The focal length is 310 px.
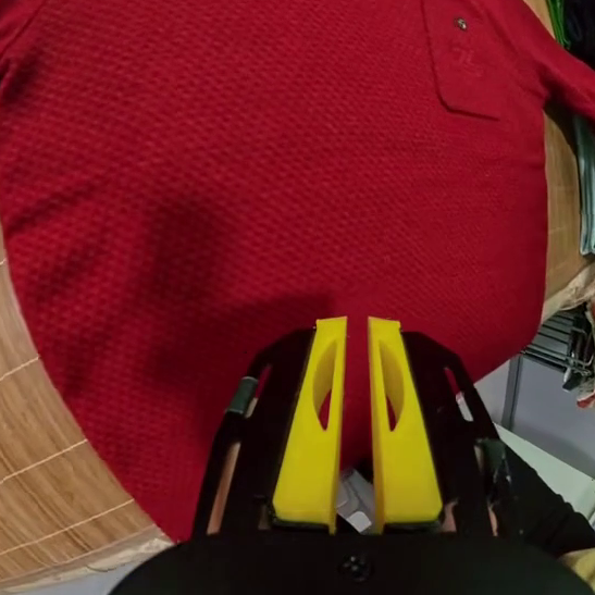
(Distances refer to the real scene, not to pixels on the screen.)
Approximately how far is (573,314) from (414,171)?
31.07 inches

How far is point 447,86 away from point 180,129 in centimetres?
23.5

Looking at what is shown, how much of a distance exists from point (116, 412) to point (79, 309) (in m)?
0.070

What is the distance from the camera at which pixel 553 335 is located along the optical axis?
779 mm

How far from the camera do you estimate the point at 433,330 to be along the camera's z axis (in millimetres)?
270

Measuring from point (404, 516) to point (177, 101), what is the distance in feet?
0.730

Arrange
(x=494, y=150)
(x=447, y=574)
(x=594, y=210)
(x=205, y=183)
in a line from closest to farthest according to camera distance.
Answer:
(x=447, y=574) < (x=205, y=183) < (x=494, y=150) < (x=594, y=210)

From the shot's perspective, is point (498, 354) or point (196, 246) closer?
point (196, 246)

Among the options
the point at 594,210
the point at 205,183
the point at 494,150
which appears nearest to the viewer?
the point at 205,183

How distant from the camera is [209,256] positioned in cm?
18.9

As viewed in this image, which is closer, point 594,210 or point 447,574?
point 447,574

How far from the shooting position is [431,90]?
22.7cm

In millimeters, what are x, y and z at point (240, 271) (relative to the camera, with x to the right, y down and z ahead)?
(-36, -17, 198)

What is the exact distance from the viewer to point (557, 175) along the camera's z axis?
13.55 inches

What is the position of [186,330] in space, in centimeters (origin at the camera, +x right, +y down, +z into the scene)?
(-7.1, 1.9, 19.0)

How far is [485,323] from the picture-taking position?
30.1cm

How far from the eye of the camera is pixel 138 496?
0.615 ft

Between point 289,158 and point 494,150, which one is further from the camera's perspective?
point 494,150

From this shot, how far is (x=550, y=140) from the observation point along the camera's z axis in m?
0.326

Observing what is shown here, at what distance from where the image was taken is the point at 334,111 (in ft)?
0.657

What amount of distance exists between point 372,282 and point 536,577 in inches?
8.53

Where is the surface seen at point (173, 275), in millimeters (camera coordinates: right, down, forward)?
(-76, -14, 182)

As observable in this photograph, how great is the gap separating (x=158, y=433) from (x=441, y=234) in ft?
0.921
